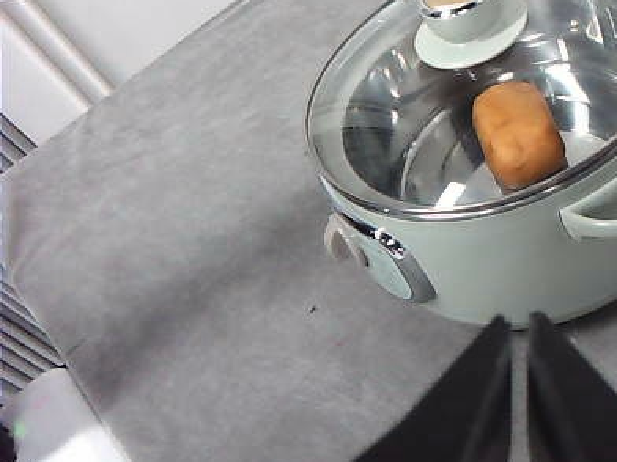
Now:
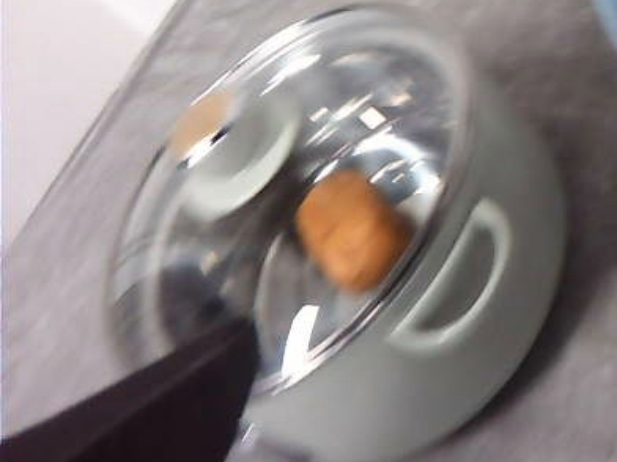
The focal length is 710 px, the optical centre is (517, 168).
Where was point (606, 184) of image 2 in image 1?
out of view
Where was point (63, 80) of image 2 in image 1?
out of view
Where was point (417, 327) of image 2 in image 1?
[583, 214]
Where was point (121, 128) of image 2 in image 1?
out of view
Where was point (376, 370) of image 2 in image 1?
[536, 239]
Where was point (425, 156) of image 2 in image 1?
[589, 102]
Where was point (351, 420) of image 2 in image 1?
[491, 275]
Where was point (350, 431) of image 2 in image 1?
[483, 285]
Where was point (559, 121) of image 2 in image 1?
out of view
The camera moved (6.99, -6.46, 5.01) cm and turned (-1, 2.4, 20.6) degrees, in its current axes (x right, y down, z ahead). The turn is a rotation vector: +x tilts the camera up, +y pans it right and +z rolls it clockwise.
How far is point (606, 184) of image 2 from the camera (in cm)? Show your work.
In image 1: out of view, so can't triangulate
Estimated depth ≈ 45.5 cm
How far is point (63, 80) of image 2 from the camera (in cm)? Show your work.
In image 1: out of view, so can't triangulate
Estimated depth ≈ 141.7 cm
